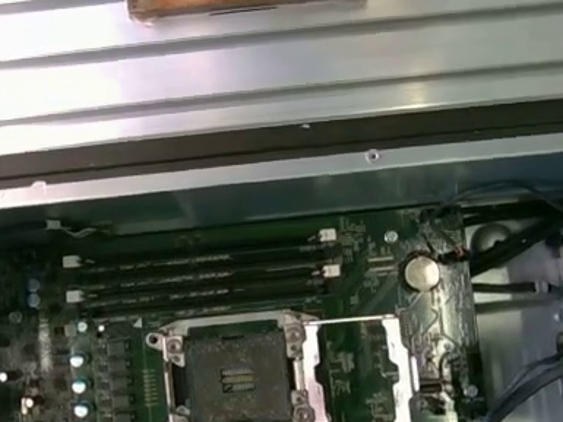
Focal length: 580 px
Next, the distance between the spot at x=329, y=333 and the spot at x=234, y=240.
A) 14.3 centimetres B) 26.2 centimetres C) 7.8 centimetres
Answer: C
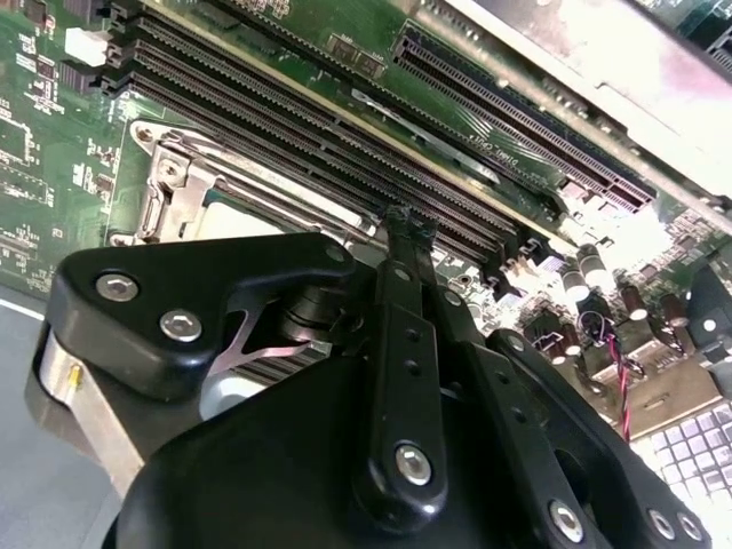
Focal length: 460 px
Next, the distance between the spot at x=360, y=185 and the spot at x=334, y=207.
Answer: 1.3 centimetres
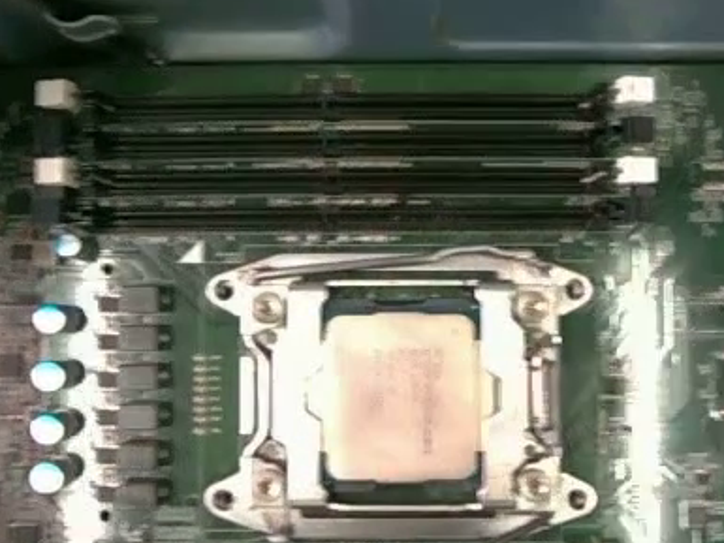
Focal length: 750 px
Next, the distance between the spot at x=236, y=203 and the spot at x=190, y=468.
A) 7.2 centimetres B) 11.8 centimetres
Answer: A
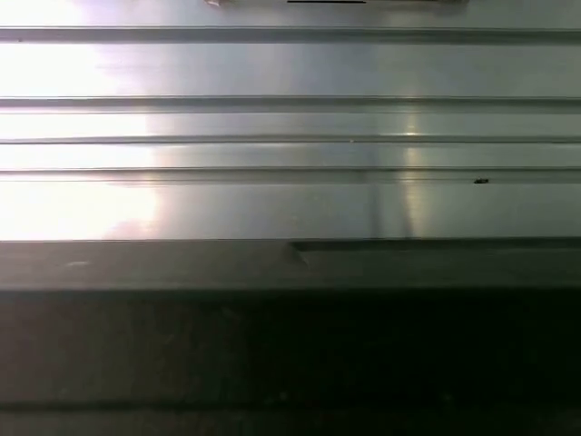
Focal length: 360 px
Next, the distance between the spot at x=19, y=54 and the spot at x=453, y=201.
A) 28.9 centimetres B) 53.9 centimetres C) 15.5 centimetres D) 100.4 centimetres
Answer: A
